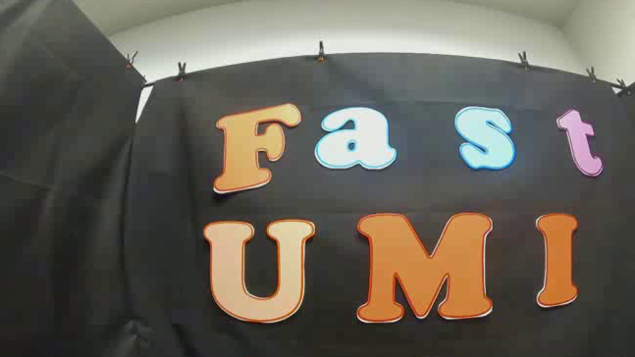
Q1. Is pixel (x=418, y=40) nearer to the camera than pixel (x=544, y=288), or the other way round?
A1. pixel (x=544, y=288)

Q2. How far from the camera would you say pixel (x=194, y=267) is? Answer in m.
A2. 0.819

Q3. Looking at this photo, what's the depth of pixel (x=422, y=75)? Answer in m.
A3. 0.972

Q4. How far is pixel (x=168, y=141) from where the picture was taken? Answer in m.
A4. 0.992

Q5. Give me the direct distance from pixel (x=449, y=35) to pixel (x=483, y=14). Answer in m.
A5. 0.596

